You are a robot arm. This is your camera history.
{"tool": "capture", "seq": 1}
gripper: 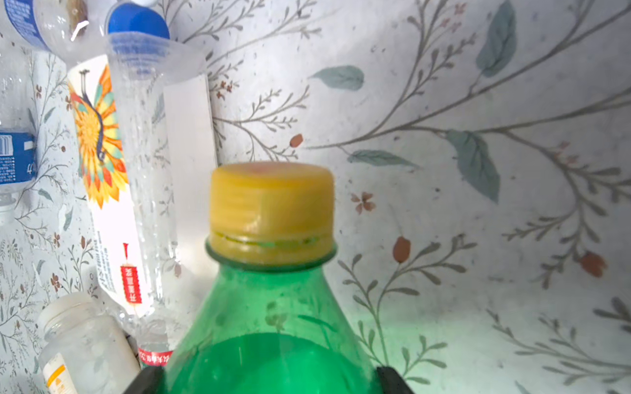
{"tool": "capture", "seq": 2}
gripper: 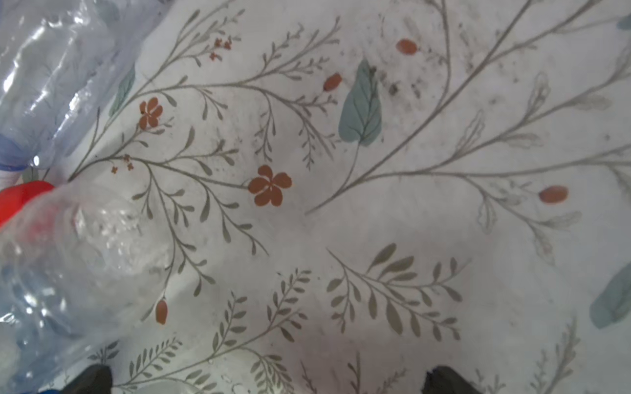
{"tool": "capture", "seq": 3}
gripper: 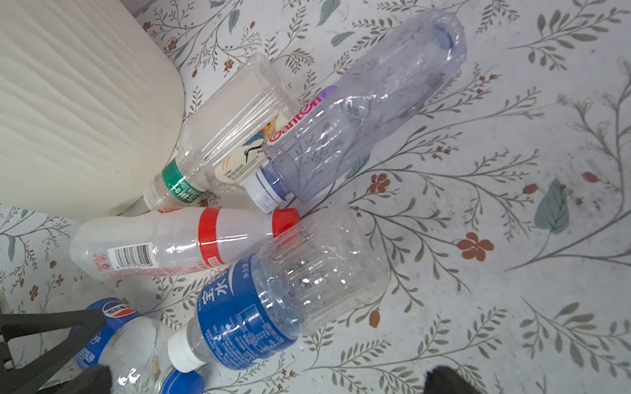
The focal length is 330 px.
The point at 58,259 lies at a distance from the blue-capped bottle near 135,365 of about 220 millimetres.
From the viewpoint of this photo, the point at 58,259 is 354 millimetres away.
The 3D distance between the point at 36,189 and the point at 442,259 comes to 332 millimetres.
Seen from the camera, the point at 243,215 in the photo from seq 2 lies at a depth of 146 millimetres.
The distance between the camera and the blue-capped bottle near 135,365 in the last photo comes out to 228 millimetres.
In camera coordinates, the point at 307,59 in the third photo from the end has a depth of 162 millimetres.
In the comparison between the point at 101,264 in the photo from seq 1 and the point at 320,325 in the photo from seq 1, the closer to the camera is the point at 320,325 in the photo from seq 1.
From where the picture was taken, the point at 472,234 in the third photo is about 235 millimetres away.
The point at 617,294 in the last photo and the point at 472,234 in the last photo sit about 74 millimetres from each other.
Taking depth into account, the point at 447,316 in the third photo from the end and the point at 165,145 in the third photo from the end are 144 millimetres apart.
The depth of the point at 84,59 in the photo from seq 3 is 237 millimetres.
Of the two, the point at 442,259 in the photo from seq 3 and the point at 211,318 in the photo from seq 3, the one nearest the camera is the point at 211,318 in the photo from seq 3.
